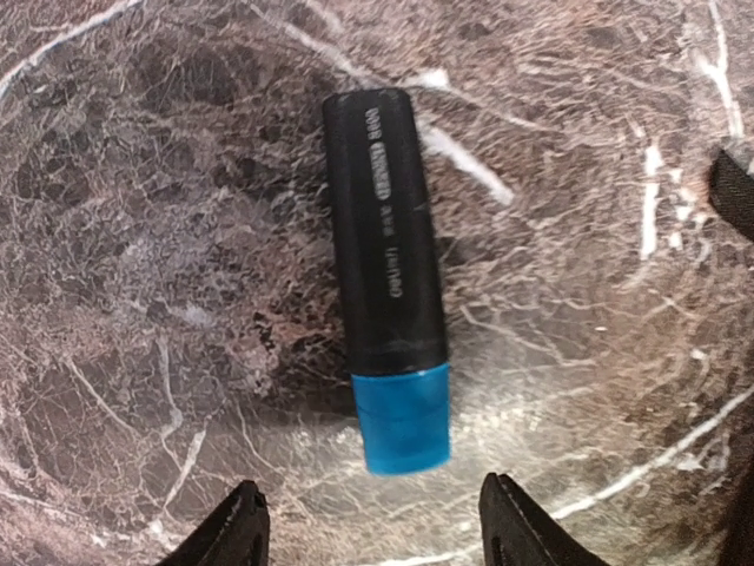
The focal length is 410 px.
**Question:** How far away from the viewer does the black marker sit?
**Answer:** 99 mm

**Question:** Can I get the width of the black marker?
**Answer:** 26 mm

